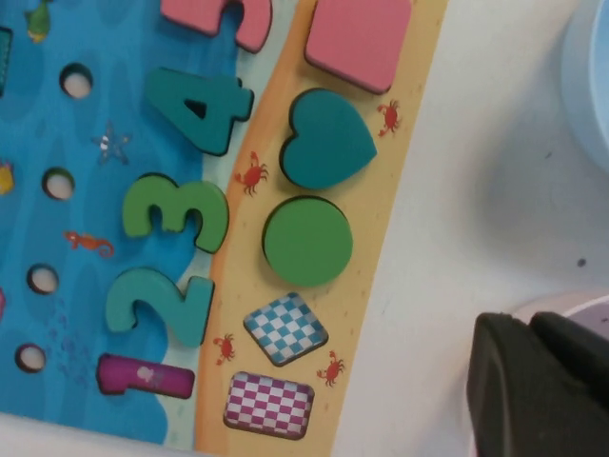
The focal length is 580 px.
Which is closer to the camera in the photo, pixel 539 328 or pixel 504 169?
pixel 539 328

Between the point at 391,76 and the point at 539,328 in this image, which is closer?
the point at 539,328

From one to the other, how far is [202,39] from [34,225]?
0.092m

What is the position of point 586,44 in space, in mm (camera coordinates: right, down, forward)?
(88, -60, 183)

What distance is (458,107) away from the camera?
0.215m

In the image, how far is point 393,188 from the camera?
0.715 feet

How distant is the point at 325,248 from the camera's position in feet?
0.696

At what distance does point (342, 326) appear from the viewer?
0.748 ft

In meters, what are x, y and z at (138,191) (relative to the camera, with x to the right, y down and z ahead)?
(-0.060, -0.015, 0.207)

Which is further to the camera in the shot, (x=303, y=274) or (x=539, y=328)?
(x=303, y=274)

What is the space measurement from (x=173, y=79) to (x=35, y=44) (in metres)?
0.052

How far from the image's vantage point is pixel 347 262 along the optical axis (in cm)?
21.4

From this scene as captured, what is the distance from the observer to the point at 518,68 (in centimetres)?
21.7

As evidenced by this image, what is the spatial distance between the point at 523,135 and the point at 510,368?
15.1 centimetres

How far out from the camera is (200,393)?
0.232 metres

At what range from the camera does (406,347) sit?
0.231 metres

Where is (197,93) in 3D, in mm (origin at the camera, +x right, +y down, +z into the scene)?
(-38, -49, 202)

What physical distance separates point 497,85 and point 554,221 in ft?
0.185

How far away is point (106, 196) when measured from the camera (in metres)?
0.213

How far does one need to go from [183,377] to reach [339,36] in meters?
0.142

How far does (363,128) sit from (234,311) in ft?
0.278
